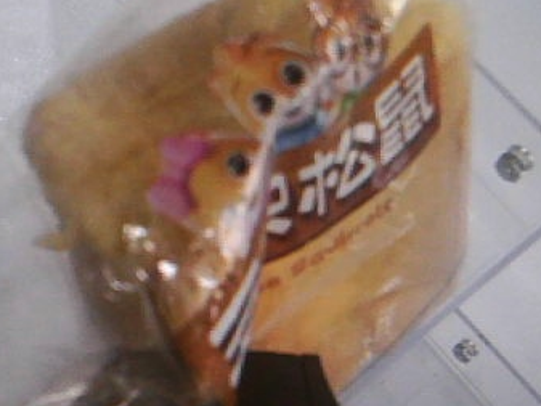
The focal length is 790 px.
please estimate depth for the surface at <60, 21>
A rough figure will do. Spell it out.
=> thirty-three centimetres
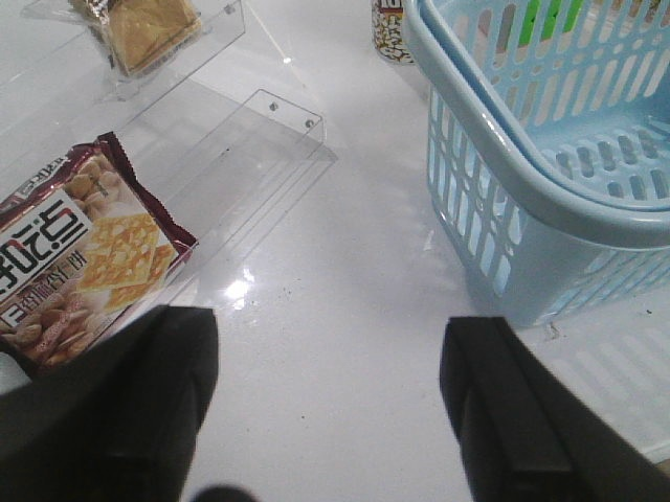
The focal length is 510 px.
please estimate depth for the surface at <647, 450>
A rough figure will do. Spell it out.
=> thirty-four centimetres
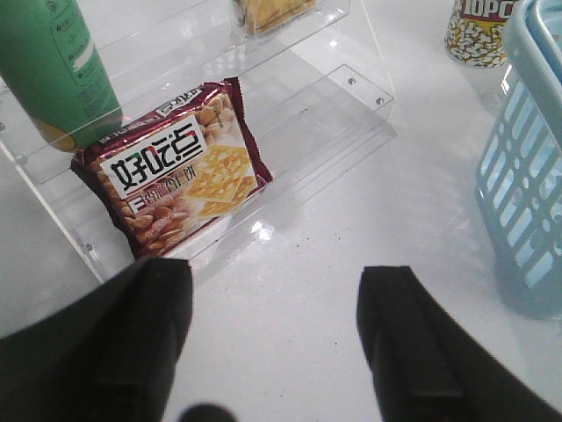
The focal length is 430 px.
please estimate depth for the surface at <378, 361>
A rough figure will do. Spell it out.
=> nine centimetres
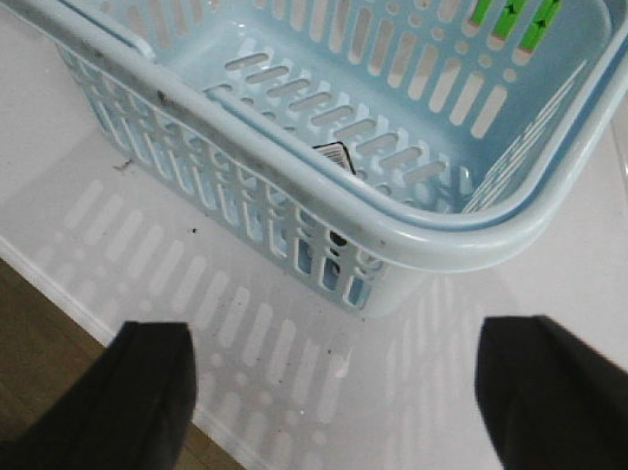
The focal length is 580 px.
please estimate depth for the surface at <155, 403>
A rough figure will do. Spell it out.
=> nine centimetres
